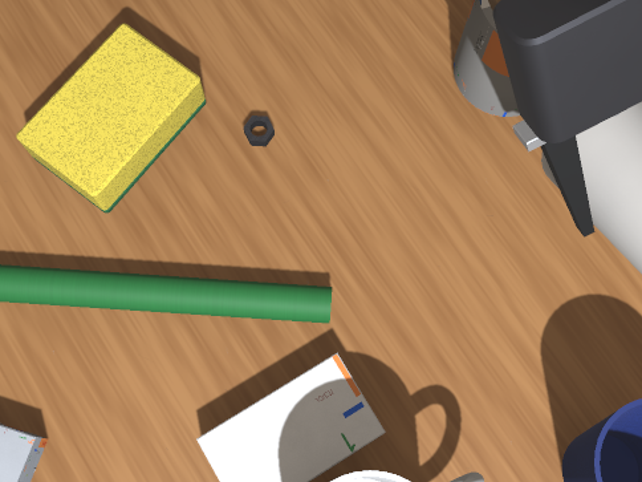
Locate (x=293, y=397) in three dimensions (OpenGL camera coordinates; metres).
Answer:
(-0.017, -0.099, -0.567)

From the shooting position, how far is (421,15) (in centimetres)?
67.2

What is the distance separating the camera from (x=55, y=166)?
59.6 centimetres

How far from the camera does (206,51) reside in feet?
2.174

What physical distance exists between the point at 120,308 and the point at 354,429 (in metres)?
0.174

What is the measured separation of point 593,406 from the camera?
596 mm

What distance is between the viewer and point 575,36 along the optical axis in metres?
0.335

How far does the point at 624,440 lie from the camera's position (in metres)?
0.583

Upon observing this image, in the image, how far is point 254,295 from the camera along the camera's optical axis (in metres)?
0.589

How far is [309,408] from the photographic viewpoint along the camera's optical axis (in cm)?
56.6

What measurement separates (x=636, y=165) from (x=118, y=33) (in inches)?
14.43

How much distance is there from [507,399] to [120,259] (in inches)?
11.02

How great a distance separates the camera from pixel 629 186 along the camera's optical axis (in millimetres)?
429

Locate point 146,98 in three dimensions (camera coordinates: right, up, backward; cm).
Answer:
(-11.8, 9.6, -60.8)

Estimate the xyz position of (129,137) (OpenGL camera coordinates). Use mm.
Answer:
(-128, 69, -601)
